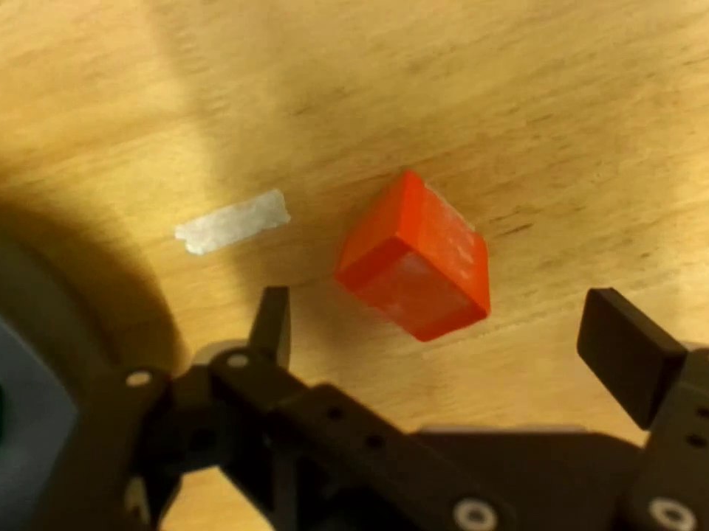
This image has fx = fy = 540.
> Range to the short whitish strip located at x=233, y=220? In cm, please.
~19.2 centimeters.
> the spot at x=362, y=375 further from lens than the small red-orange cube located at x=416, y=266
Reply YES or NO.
YES.
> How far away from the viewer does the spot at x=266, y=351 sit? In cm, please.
~12.2 centimeters.
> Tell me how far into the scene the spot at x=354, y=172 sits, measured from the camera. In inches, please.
~7.3 inches.
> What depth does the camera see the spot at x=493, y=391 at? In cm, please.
~22.4 centimeters.
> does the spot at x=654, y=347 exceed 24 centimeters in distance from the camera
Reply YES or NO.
NO.
